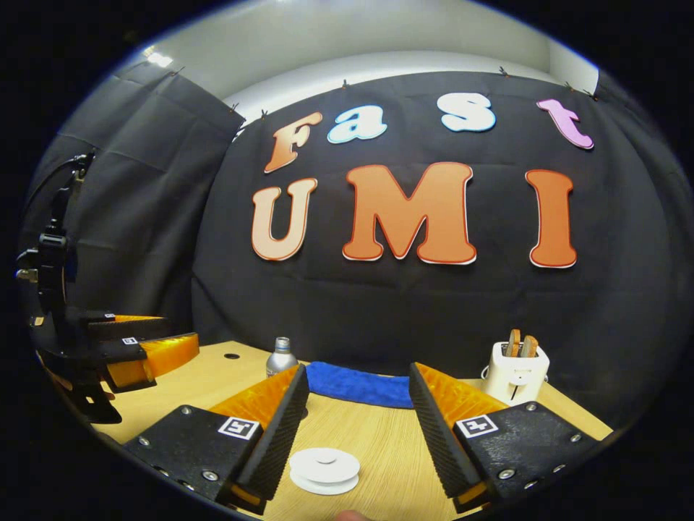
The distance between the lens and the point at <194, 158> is 94.8 cm.
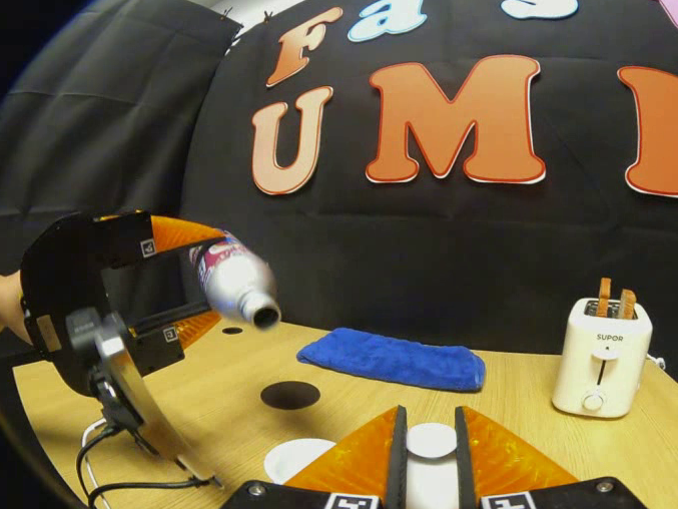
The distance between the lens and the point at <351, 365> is 53.5 cm.
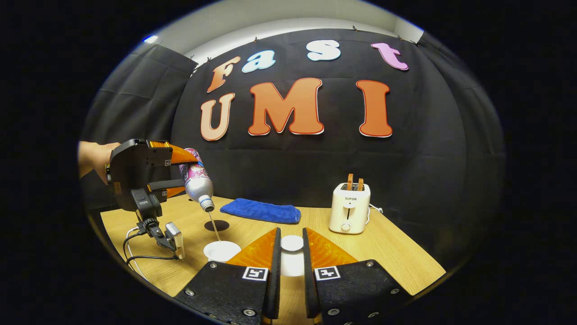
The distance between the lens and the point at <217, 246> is 21.6 cm.
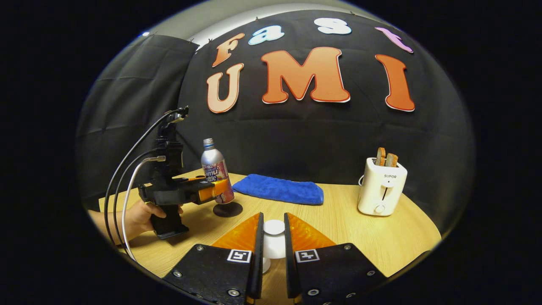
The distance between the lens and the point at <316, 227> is 27.4 cm.
